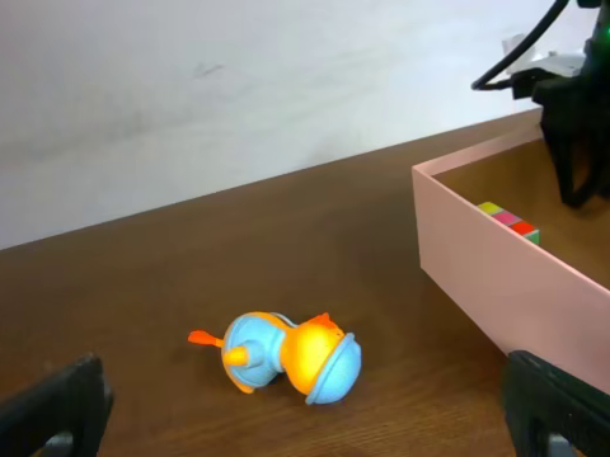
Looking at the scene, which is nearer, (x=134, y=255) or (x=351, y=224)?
(x=351, y=224)

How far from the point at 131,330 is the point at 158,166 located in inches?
11.25

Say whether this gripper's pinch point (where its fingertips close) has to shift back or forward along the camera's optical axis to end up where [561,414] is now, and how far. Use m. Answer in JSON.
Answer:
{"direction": "back", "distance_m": 0.022}

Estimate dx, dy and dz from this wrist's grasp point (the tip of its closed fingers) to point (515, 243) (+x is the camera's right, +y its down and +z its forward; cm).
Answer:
(11.6, -2.6, 13.1)

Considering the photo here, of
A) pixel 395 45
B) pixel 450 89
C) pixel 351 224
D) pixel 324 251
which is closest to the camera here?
pixel 324 251

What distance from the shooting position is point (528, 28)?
573 mm

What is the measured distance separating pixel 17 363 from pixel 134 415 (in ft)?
0.555

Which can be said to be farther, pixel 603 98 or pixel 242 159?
pixel 242 159

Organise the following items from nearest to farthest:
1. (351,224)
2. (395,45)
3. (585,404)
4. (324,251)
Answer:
1. (585,404)
2. (324,251)
3. (351,224)
4. (395,45)

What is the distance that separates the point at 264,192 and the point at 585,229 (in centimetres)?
38.8

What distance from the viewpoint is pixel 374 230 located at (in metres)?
0.443

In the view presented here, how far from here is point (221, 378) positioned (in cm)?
31.9

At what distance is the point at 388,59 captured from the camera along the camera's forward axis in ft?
1.874

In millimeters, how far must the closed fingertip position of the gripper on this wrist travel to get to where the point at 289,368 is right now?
184

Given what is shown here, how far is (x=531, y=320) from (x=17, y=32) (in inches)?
24.68

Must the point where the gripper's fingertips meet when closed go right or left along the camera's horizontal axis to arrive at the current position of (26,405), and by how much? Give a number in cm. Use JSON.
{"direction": "left", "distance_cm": 4.8}

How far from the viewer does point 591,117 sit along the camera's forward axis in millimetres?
268

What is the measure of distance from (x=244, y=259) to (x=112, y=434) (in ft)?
0.681

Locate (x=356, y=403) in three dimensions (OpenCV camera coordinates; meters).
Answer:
(0.034, 0.116, 0.274)

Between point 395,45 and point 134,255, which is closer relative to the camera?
point 134,255

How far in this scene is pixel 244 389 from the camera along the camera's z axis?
299 millimetres

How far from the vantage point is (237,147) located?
0.606 m

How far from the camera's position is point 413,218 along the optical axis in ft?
1.456

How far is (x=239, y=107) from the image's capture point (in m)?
0.578

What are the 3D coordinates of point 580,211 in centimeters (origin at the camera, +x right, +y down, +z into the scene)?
(23.3, -1.5, 34.4)

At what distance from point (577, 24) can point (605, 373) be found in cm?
58.2

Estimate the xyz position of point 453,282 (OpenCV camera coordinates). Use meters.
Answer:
(0.115, 0.042, 0.319)
